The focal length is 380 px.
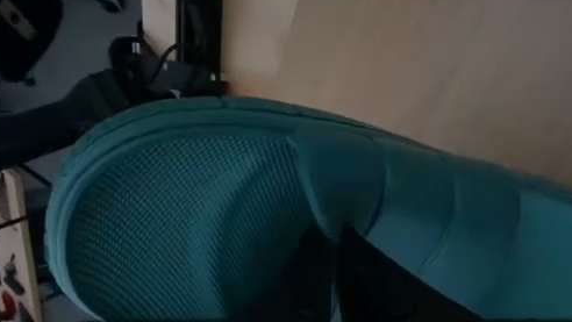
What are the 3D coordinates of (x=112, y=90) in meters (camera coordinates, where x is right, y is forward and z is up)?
(-0.207, 0.461, 0.084)

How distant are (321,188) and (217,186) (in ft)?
0.094

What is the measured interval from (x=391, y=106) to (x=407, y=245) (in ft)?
0.914

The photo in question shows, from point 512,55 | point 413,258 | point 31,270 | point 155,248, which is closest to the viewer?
point 155,248

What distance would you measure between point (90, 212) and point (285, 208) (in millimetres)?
51

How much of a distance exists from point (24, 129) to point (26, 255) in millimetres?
1403

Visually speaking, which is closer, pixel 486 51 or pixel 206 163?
pixel 206 163

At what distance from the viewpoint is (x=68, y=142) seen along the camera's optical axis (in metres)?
0.428

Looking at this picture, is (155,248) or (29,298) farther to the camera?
(29,298)

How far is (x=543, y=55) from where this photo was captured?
0.297 m

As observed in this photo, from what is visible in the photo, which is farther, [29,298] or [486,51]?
[29,298]

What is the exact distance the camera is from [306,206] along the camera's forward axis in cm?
10.9

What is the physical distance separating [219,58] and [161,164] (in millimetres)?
456

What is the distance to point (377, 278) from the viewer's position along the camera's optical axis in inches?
2.77

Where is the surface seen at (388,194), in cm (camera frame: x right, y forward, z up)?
(3.4, 12.2, -1.1)

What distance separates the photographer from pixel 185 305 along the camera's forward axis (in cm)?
10.5

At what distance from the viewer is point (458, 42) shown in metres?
0.335

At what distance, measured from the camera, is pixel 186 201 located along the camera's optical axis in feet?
0.333

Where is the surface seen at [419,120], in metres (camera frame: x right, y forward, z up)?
(0.131, 0.368, 0.040)

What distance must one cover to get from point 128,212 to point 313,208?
0.161 ft

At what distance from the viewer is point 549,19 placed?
0.292m

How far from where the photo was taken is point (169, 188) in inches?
3.94

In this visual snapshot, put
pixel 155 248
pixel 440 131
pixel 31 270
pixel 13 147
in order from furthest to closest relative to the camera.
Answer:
pixel 31 270 > pixel 13 147 > pixel 440 131 > pixel 155 248
